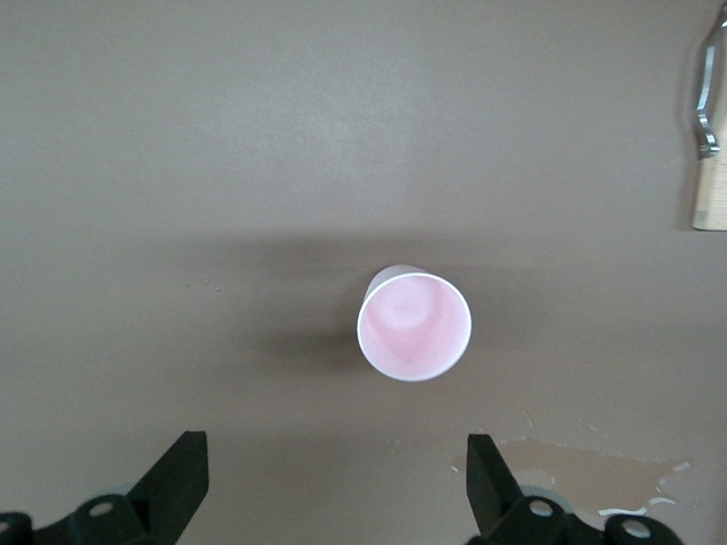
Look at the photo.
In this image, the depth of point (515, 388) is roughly 39.9 cm.
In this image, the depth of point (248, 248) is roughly 35.6 cm.
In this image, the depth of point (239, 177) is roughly 34.4 cm.
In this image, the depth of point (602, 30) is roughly 33.9 cm.
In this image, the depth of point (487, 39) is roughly 33.5 cm.
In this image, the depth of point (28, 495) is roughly 38.8 cm.
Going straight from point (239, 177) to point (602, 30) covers 30.5 cm.
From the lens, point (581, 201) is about 36.7 cm away.
